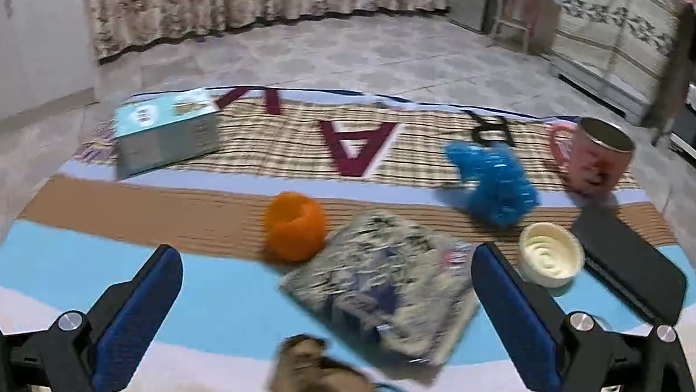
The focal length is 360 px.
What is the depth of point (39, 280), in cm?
20.5
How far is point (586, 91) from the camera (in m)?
1.788
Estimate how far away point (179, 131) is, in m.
0.332
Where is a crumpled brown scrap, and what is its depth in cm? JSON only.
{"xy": [318, 381], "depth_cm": 14.8}
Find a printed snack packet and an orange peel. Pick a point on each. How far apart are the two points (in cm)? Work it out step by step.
Printed snack packet: pixel (382, 294), depth ≈ 20.9 cm
Orange peel: pixel (295, 227), depth ≈ 24.0 cm
Difference across the image ≈ 6.8 cm
Depth difference = 24.0 − 20.9 = 3.1 cm
Straight-line distance = √(difference across the image² + depth difference²) = √(6.8² + 3.1²) = 7.5 cm
